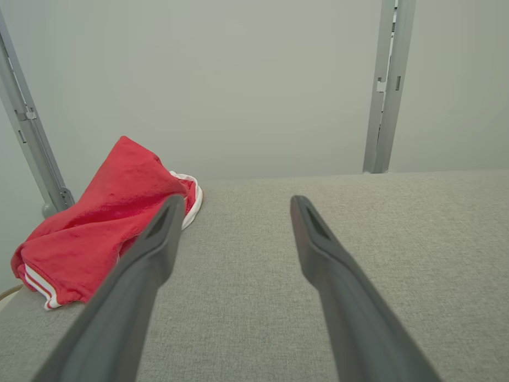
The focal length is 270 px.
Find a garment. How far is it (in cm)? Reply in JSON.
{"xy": [72, 249], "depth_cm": 30.6}
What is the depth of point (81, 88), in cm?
76.4
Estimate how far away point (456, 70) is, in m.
0.653
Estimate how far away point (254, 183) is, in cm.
49.7
